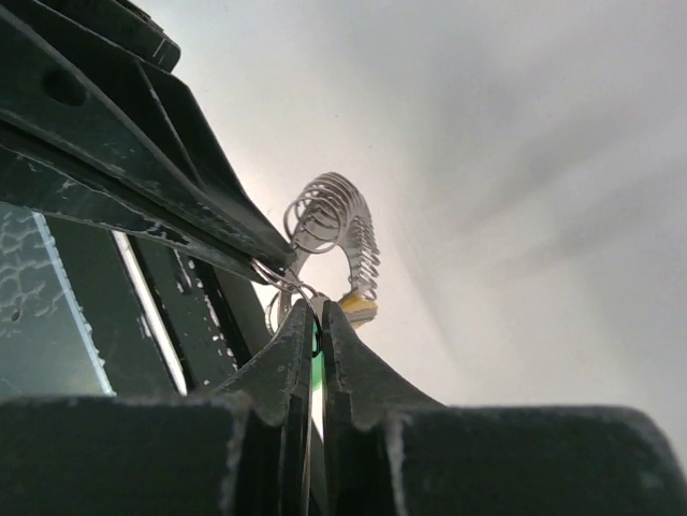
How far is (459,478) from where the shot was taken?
3.1 centimetres

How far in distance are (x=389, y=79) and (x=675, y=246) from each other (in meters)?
0.233

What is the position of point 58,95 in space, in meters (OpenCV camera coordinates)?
(-0.067, -0.038, 0.104)

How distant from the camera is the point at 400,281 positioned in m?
0.354

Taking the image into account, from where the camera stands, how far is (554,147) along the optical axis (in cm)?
33.4

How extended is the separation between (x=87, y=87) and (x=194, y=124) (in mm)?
55

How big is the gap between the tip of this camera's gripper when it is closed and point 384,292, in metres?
0.211

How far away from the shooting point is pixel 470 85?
0.345 meters

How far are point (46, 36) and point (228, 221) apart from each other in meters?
0.067

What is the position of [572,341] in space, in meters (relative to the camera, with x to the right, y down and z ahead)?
(0.162, 0.059, 0.332)

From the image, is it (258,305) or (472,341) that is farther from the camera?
(258,305)

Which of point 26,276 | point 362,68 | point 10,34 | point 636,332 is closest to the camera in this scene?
point 10,34

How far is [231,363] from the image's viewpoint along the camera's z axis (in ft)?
1.242

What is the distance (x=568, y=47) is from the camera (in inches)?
13.07

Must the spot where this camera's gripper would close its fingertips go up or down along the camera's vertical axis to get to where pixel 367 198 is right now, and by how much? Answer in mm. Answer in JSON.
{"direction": "up", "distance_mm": 63}

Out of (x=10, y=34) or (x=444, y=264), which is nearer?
(x=10, y=34)

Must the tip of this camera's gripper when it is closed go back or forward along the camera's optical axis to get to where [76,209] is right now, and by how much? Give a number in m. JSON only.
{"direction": "back", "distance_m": 0.029}

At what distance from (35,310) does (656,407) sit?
0.510m

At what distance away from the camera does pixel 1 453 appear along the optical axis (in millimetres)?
30

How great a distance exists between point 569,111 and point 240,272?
0.948ft

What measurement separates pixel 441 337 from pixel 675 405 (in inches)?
6.31

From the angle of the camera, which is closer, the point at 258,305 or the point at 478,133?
the point at 478,133

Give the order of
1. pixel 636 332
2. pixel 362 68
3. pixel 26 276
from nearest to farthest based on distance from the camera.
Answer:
1. pixel 636 332
2. pixel 362 68
3. pixel 26 276

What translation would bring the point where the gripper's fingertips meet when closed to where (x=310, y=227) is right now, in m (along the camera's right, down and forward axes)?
(-0.005, -0.029, 0.036)

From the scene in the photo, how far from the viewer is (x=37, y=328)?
1.353 feet

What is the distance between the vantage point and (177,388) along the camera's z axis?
0.386 m

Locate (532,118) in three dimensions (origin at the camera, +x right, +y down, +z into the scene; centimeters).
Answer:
(13.6, -10.0, 33.7)
